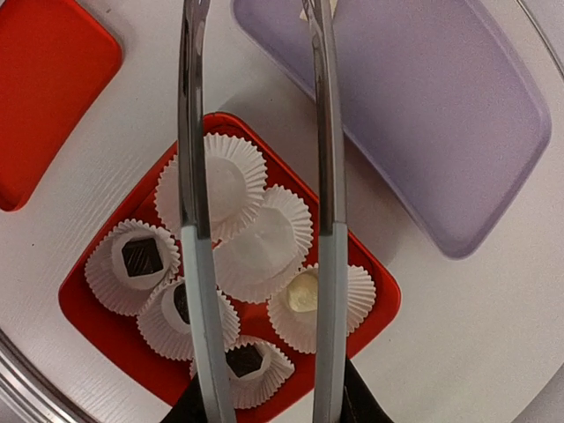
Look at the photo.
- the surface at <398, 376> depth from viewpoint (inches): 10.5
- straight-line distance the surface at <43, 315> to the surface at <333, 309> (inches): 12.0
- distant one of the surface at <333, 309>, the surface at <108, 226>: surface at <108, 226>
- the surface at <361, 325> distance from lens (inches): 8.2
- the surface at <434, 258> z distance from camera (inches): 9.8
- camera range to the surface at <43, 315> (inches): 9.0
